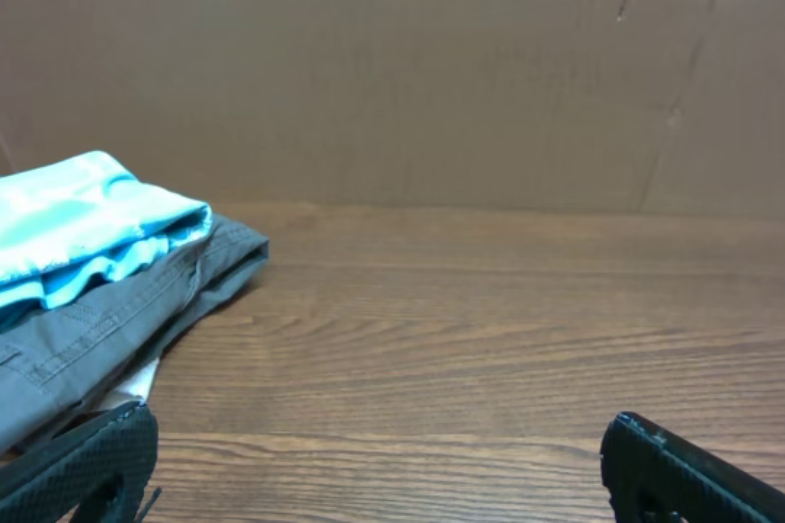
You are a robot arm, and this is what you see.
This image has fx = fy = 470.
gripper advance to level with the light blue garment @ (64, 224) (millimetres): 238
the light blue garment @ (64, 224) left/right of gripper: left
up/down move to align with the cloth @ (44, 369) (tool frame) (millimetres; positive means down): 91
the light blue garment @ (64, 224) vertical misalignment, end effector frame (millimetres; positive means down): 49
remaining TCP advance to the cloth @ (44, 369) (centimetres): 13.1
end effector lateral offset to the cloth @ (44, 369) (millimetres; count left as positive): 184
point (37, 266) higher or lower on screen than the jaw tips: higher
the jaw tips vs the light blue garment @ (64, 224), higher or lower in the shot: lower
